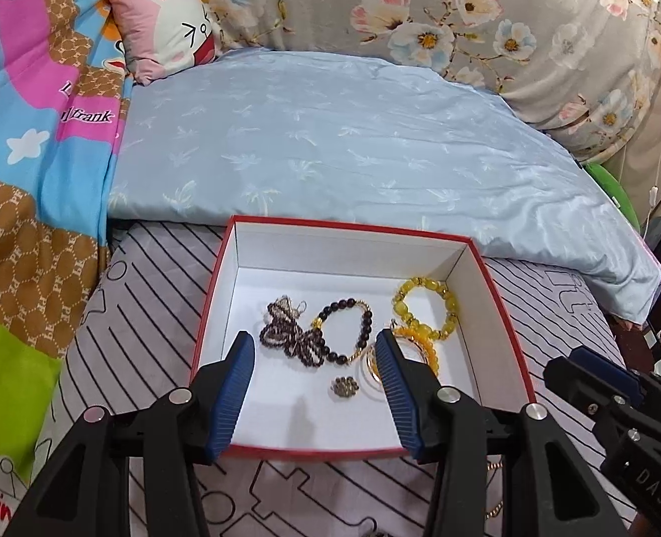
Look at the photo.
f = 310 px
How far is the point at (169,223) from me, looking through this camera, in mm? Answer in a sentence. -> The depth is 312 mm.
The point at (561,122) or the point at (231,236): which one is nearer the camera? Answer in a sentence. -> The point at (231,236) is in front.
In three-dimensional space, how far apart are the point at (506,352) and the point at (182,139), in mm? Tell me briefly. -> Straight line: 454 mm.
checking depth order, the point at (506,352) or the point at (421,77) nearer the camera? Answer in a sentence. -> Pretty sure it's the point at (506,352).
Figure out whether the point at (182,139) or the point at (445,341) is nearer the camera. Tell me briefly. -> The point at (445,341), by the look of it.
